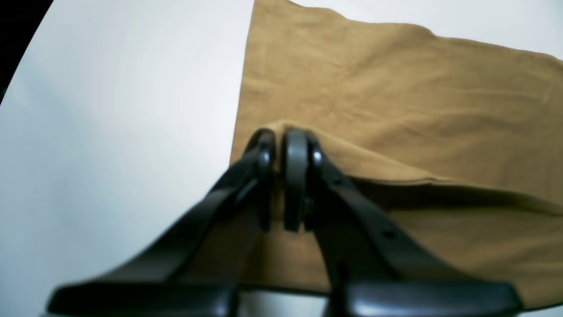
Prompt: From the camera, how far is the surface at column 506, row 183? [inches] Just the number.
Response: 8.2

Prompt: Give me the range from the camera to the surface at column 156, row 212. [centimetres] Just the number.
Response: 18.1

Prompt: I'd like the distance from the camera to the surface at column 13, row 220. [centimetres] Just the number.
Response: 17.5

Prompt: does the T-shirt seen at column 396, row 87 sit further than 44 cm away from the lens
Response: no

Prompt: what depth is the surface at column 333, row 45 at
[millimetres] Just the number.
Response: 236

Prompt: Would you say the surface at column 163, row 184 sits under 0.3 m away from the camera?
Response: yes

